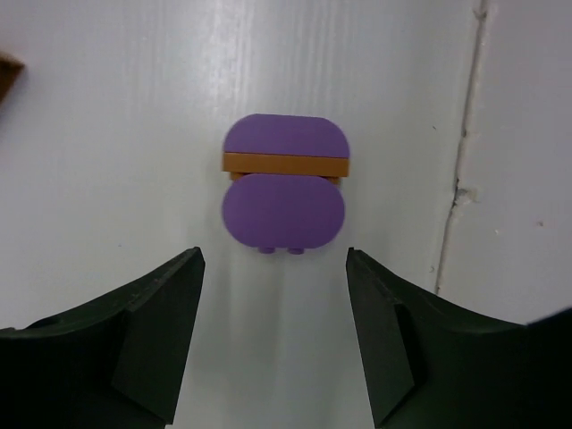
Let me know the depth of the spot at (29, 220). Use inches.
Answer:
That's 7.9 in.
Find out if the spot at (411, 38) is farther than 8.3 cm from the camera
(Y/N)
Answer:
Y
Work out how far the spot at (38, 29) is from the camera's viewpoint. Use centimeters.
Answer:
It's 18.0 cm away.
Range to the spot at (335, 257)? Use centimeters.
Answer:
21.7 cm from the camera.
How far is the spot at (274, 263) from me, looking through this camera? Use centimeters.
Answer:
21.5 cm from the camera.
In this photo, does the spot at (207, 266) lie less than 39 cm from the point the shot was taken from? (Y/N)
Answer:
Y
